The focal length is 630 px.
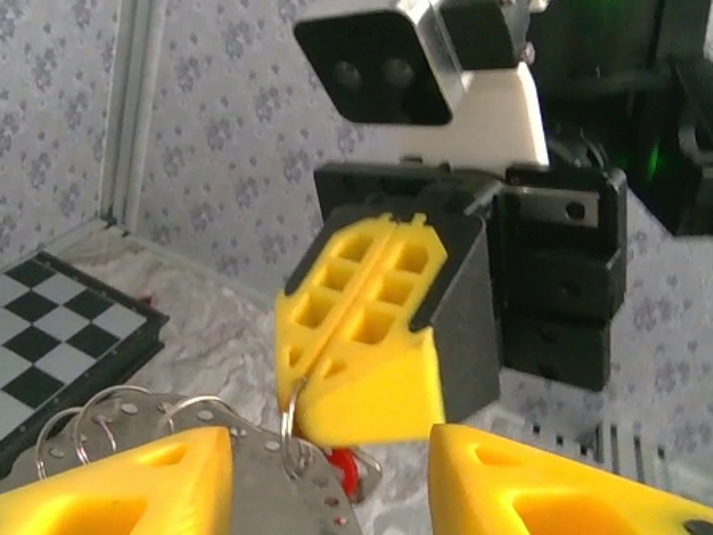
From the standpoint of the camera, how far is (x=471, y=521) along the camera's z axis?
0.070 meters

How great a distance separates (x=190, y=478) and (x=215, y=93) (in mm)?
781

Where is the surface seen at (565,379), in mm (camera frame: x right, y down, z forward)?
(66, 35, 203)

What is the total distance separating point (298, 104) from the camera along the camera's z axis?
768 millimetres

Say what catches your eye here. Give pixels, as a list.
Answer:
- plate (264, 513)

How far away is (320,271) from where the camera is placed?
0.184 m

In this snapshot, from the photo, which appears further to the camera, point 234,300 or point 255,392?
point 234,300

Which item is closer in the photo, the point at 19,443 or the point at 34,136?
the point at 19,443

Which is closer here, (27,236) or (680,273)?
(680,273)

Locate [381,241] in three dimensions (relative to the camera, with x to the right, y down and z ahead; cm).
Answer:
(0.7, -0.8, 18.3)

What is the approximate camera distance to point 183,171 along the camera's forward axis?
86.3 centimetres

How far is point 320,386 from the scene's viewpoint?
0.519 ft

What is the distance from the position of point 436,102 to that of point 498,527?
0.436ft

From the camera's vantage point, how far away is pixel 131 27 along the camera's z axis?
759 millimetres

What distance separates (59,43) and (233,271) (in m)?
0.385

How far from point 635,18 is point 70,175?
748mm

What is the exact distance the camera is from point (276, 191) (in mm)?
833

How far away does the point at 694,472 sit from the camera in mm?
792
